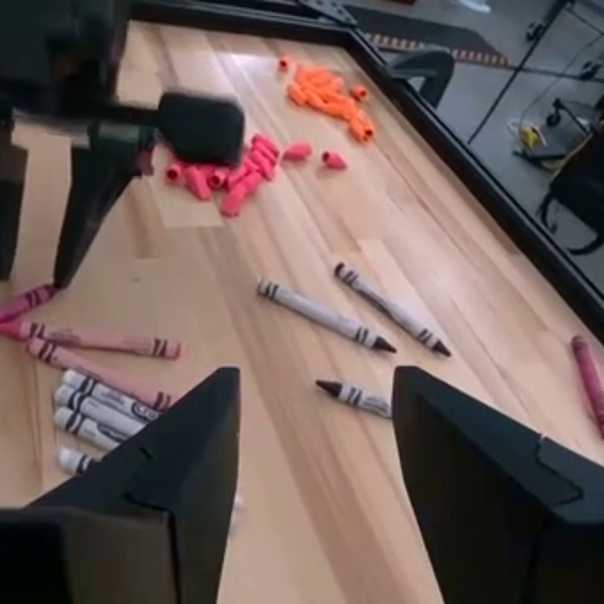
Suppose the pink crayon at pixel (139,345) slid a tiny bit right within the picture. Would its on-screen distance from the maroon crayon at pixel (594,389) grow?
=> no
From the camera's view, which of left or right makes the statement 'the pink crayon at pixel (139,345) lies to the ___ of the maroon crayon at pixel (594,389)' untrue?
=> right
